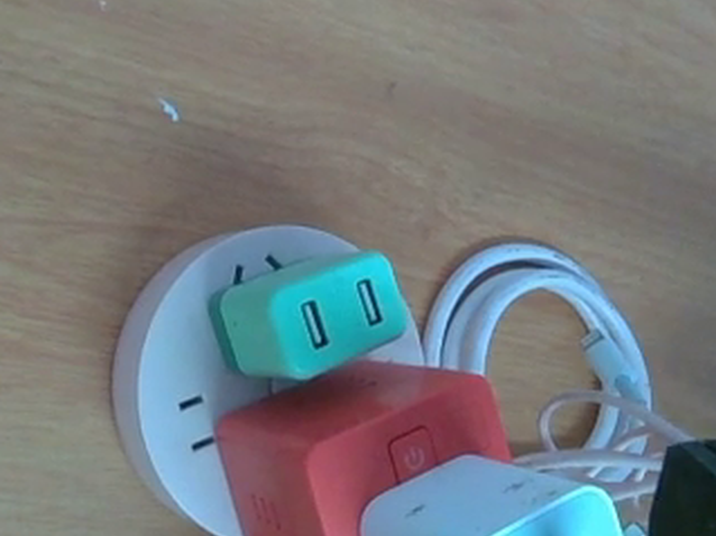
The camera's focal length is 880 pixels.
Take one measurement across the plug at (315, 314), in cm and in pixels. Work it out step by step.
Actual span ~ 5.4 cm
Opposite edges: (223, 349), (396, 285)
Span in the image = sqrt((396 - 223)**2 + (349 - 285)**2) = 184 px
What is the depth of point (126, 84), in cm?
30.1
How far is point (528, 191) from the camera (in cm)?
36.2
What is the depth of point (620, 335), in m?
0.35
